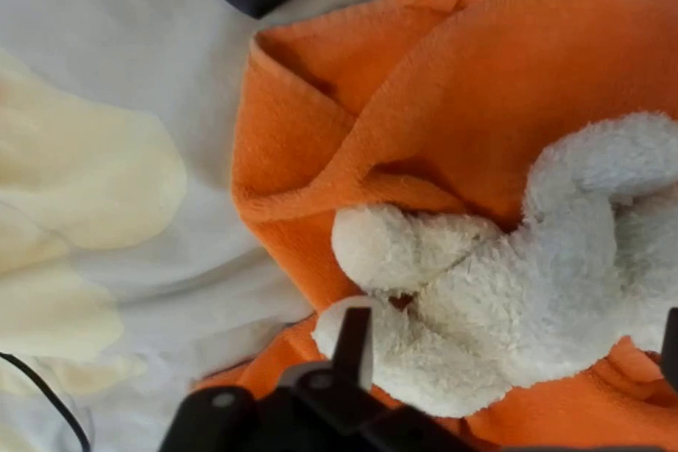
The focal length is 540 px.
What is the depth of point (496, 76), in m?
0.239
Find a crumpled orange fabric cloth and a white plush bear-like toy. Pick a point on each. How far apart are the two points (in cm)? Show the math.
Crumpled orange fabric cloth: pixel (562, 67), depth ≈ 24.1 cm
White plush bear-like toy: pixel (569, 279), depth ≈ 21.4 cm
Difference across the image ≈ 9.4 cm
Depth difference = 24.1 - 21.4 = 2.7 cm
Total distance = sqrt(difference across the image^2 + depth difference^2) = sqrt(9.4^2 + 2.7^2) = 9.8 cm
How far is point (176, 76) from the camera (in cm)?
25.0
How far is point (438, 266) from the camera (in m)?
0.252
